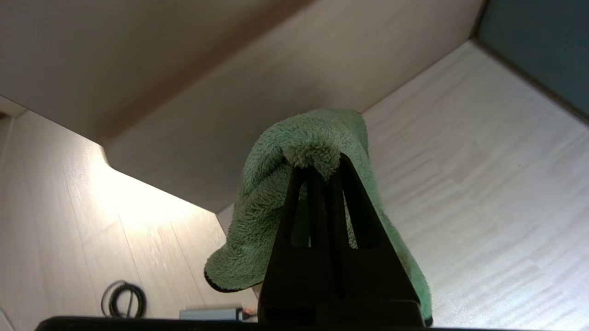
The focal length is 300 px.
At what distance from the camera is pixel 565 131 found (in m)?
0.249

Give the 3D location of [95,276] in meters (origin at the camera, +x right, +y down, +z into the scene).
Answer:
(-0.781, 0.420, 1.154)

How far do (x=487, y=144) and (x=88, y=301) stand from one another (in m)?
1.401

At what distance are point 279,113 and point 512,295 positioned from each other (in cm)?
22.3

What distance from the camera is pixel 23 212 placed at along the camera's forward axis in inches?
53.96

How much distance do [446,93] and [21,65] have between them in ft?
1.017

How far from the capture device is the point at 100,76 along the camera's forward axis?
15.2 centimetres

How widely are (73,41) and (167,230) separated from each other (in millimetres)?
1091

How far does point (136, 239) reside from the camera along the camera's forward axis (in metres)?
1.149

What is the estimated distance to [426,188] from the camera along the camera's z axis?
26.1 cm

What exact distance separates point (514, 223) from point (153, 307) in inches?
45.13

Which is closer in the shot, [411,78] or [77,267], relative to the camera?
[411,78]

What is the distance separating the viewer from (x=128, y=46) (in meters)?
0.150

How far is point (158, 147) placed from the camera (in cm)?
19.1

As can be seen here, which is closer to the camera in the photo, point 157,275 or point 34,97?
point 34,97

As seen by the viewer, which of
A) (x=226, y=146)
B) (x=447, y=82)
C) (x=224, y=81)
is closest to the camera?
(x=224, y=81)

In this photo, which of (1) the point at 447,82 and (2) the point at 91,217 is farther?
(2) the point at 91,217

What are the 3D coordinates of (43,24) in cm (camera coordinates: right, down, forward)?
(-10.6, -6.1, 12.4)

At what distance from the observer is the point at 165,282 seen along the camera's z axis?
105.9 cm

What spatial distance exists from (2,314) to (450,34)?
1.763 metres

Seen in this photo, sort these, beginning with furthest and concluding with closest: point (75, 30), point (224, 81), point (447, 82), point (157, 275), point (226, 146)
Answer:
1. point (157, 275)
2. point (447, 82)
3. point (226, 146)
4. point (224, 81)
5. point (75, 30)

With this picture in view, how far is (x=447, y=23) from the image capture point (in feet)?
0.853

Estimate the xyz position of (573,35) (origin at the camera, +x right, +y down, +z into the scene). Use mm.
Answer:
(204, -98, 216)
